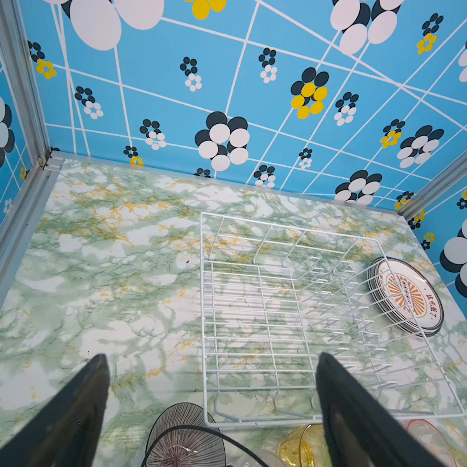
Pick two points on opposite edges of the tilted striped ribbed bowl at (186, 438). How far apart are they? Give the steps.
Actual size ≈ 10.5 cm
Opposite edges: (149, 434), (222, 434)
Size in pixels = 222 - 149 = 73 px
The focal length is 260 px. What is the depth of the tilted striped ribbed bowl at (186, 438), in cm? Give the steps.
Distance = focal length × actual size / size in pixels = 260 × 10.5 / 73 = 37.4 cm
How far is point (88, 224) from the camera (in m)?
0.58
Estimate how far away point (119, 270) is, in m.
0.54
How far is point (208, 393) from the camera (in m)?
0.45
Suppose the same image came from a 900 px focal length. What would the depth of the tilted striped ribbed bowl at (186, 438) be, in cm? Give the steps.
Distance = focal length × actual size / size in pixels = 900 × 10.5 / 73 = 129.5 cm
